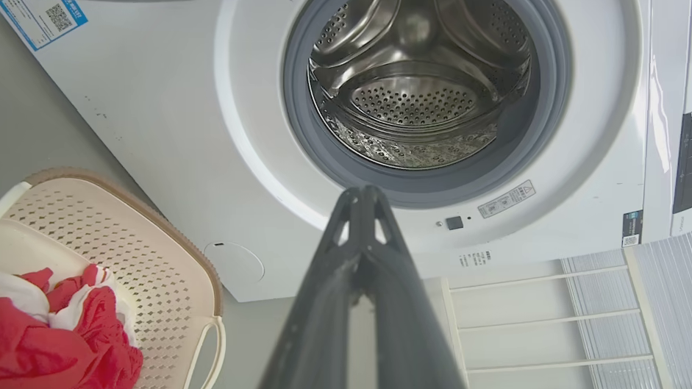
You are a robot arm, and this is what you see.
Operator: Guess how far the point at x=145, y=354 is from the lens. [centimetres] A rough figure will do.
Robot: About 52 cm.
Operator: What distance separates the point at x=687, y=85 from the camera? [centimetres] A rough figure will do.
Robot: About 36 cm.
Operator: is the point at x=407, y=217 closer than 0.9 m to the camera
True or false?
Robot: True.
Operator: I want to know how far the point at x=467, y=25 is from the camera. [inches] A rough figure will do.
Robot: About 27 in.
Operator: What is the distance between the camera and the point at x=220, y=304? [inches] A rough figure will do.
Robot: About 21 in.
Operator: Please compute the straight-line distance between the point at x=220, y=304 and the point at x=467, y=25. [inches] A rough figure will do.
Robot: About 26 in.
